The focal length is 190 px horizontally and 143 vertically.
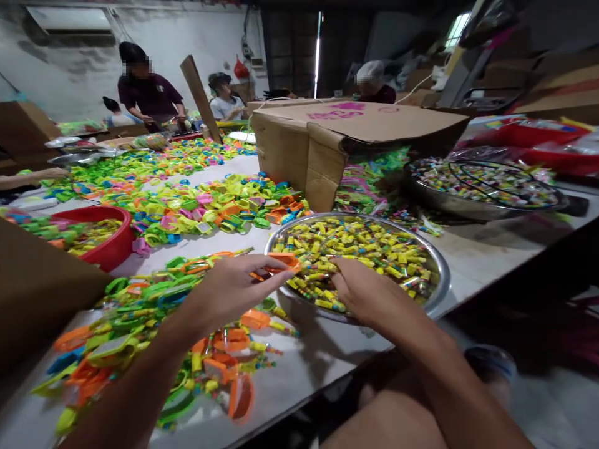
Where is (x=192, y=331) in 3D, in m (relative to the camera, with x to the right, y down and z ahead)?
(-0.104, 0.137, 0.177)

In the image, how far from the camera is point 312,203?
0.669 metres

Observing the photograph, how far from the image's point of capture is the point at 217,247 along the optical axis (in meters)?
0.542

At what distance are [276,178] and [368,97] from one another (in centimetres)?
152.9

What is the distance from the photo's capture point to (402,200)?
25.70 inches

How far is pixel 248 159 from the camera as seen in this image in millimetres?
1239

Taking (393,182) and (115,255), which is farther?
(393,182)

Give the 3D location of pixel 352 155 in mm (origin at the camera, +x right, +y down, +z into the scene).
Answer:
(167, -297, 658)

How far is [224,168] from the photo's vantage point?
1101mm

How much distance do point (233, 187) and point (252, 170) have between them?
1.490 feet

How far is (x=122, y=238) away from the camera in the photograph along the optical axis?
0.469 m

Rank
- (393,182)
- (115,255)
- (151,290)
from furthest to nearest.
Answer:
(393,182) → (115,255) → (151,290)

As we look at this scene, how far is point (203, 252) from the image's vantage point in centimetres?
51.9

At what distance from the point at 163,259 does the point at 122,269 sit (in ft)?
0.367

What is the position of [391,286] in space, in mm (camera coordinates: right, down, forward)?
(112, 103, 258)

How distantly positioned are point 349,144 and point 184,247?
667 mm

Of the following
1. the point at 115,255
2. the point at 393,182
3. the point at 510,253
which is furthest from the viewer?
the point at 393,182

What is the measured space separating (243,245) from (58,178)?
1298 millimetres

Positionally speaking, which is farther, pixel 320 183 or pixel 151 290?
pixel 320 183

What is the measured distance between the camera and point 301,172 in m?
0.654

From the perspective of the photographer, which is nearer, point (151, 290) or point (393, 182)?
point (151, 290)

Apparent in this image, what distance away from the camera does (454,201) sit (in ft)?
1.829

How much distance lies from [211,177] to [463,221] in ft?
3.489
